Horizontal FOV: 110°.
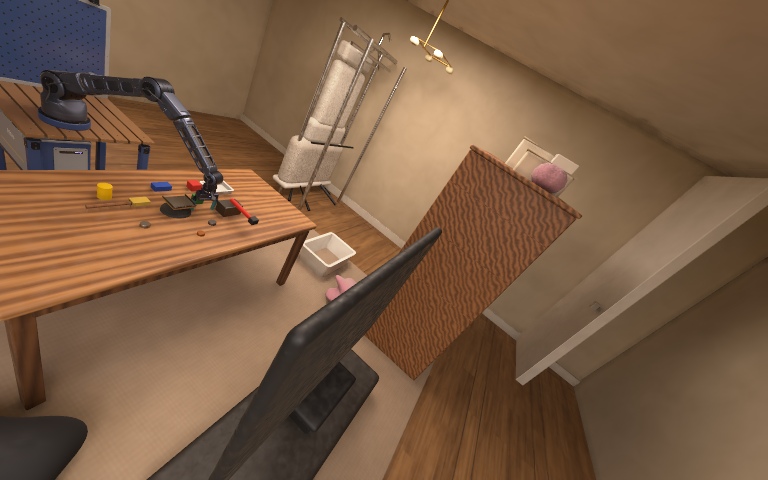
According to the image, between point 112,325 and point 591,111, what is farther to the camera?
point 591,111

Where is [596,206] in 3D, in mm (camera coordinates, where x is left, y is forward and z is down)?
(-2493, 3204, -393)

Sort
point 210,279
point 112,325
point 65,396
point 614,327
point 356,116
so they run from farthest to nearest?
point 356,116 → point 614,327 → point 210,279 → point 112,325 → point 65,396

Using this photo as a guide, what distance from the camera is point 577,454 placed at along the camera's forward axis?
9.079ft

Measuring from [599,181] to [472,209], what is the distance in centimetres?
230.4

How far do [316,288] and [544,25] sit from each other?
2959 mm

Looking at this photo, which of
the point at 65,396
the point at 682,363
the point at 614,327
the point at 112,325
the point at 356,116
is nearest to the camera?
the point at 65,396

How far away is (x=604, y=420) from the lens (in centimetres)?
298.9

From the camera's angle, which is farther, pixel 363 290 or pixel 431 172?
pixel 431 172

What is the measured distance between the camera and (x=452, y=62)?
351.1cm

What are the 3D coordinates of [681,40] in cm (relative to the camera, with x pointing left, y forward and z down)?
(-159.7, 146.6, -107.1)

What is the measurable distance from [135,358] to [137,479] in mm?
609

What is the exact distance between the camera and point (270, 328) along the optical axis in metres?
2.132

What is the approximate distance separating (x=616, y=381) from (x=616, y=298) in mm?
1383

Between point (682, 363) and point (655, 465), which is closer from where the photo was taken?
point (655, 465)

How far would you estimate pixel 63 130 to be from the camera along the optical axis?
1.521m

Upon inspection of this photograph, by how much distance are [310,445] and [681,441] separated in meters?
3.006

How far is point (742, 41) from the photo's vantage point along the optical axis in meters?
1.259

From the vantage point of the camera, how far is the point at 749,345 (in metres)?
2.311

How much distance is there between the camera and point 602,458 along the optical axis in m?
2.718

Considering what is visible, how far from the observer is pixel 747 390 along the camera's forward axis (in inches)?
83.32

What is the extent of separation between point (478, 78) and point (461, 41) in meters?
0.505

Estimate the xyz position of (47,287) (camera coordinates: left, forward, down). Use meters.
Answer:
(1.236, 1.004, 0.175)
